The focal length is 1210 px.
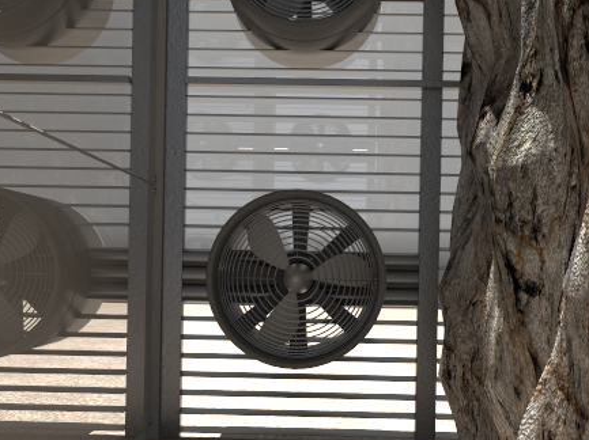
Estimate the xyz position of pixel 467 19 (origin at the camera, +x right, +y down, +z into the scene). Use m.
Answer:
(1.35, -1.57, 9.52)

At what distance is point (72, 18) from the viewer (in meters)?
8.15

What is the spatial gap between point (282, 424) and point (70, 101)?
5.14 metres

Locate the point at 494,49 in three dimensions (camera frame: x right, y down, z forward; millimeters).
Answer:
(1426, -1214, 8667)

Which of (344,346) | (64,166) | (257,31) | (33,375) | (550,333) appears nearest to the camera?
(550,333)

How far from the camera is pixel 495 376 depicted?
7328 millimetres

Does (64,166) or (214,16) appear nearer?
(64,166)

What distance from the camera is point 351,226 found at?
11.8m

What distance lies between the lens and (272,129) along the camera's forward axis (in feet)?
40.2

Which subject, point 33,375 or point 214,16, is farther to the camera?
point 214,16

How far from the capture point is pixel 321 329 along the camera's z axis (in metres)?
12.1

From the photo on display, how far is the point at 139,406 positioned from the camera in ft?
36.7

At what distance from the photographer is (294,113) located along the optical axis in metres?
12.2

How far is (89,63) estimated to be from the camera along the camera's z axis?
28.6 feet

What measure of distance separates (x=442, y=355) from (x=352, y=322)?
2537 millimetres

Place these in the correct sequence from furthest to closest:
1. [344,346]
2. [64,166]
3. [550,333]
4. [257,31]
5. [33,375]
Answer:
[257,31], [344,346], [64,166], [33,375], [550,333]

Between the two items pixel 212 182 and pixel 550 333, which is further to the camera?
pixel 212 182

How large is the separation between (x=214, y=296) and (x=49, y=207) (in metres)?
3.39

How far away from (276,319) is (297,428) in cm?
149

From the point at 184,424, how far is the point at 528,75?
22.2 ft

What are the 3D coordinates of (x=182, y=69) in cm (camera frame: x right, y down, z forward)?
(-112, -150, 1216)

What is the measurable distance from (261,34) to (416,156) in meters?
1.93

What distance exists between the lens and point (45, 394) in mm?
7471
